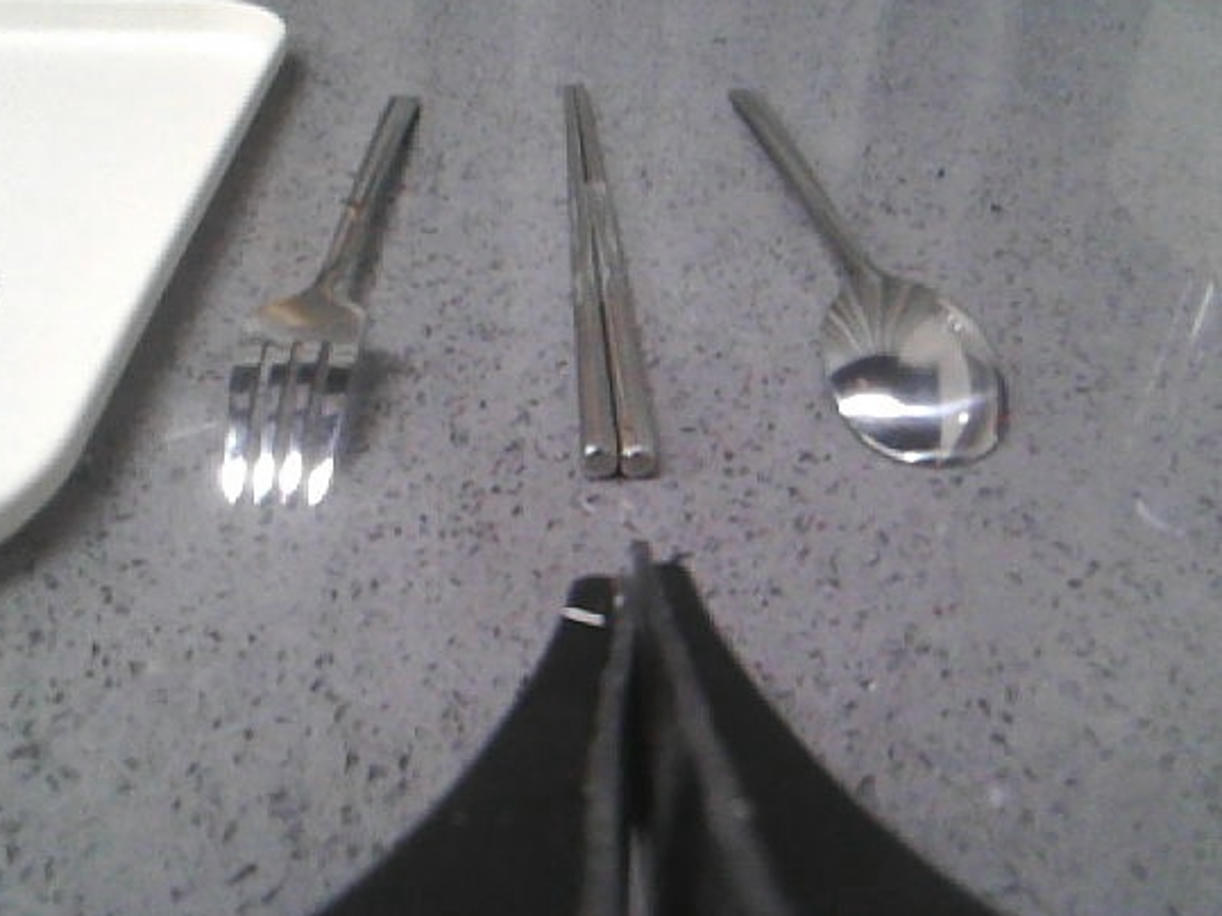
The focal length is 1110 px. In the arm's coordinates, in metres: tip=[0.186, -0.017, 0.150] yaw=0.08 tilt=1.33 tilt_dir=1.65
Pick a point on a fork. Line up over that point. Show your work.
Fork: at (318, 325)
Going straight down, the gripper lands at: (649, 908)
Error right in the image ≈ -0.064 m
Error up in the image ≈ 0.108 m
Image right, in the arm's axes = (cos(yaw), sin(yaw)) = (cos(0.08), sin(0.08)) = (0.997, 0.080)
Image up, in the arm's axes = (-sin(yaw), cos(yaw)) = (-0.080, 0.997)
Move = error right * image right + error up * image up = -0.064 * (0.997, 0.080) + 0.108 * (-0.080, 0.997) = (-0.072, 0.103) m
Target = tip + move = (0.186, -0.017) + (-0.072, 0.103) = (0.114, 0.086) m
Length of the move = sqrt((-0.072)^2 + 0.103^2) = 0.126 m
Lined up before moving (within 0.02 m)? 0.126 >= 0.02, so no
